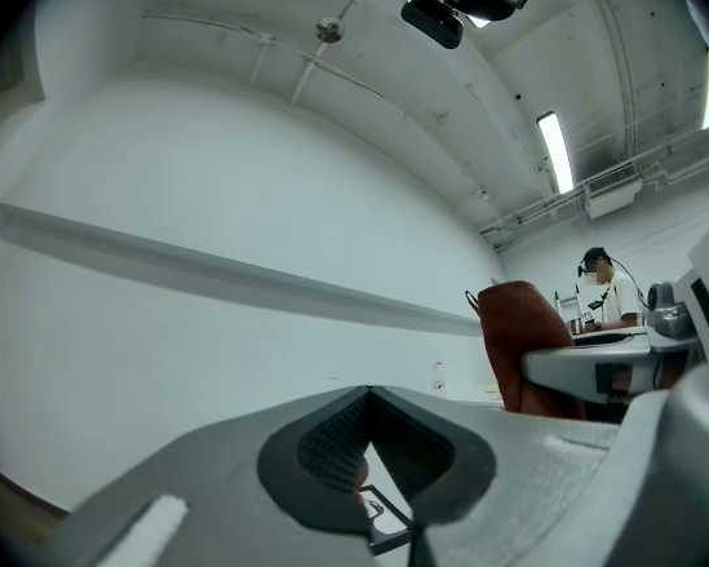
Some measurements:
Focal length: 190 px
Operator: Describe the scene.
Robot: A wide-angle view past a gripper shows a white-walled room with pipes and strip lights along the ceiling. On the right, a person in a dark cap and white shirt stands near grey equipment and a tall reddish-brown object. A clear bottle is near the wall.
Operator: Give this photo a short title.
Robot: Gripper view of a white-walled workroom
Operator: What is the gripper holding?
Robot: Nothing clearly visible.
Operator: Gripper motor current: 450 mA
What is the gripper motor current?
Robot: 450 mA
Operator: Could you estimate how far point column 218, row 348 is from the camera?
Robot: Its depth is about 74.9 centimeters.
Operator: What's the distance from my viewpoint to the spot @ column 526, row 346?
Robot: Looks like 12.9 centimeters.
